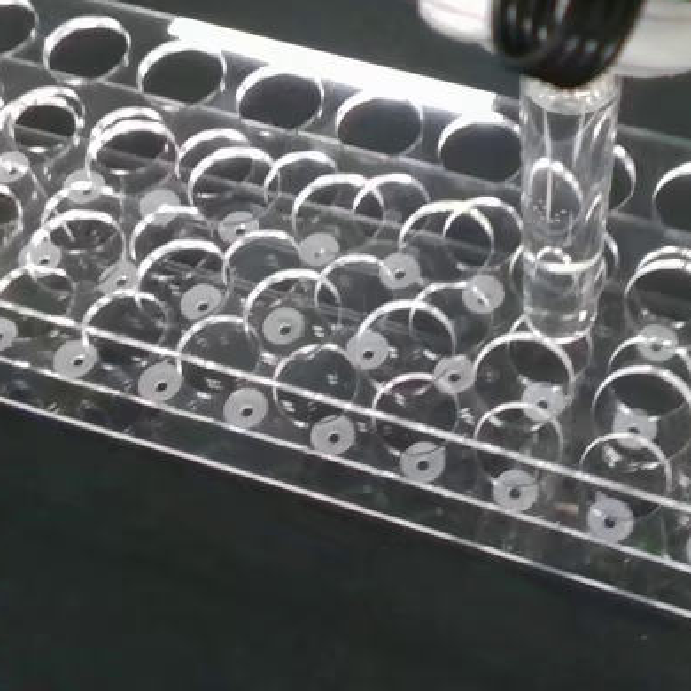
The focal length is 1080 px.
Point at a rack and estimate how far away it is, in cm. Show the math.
Position in the image: (427, 371)
Opposite edges: (303, 491), (432, 80)
Span in pixels = sqrt((432 - 303)^2 + (491 - 80)^2) = 431 px
True span ≈ 10.5 cm
Distance = focal length * true span / span in pixels = 1080 * 10.5 / 431 = 26.3 cm
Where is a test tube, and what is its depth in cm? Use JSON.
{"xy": [566, 229], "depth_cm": 19.8}
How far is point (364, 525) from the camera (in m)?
0.26
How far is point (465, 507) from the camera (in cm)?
26.3
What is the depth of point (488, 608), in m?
0.25
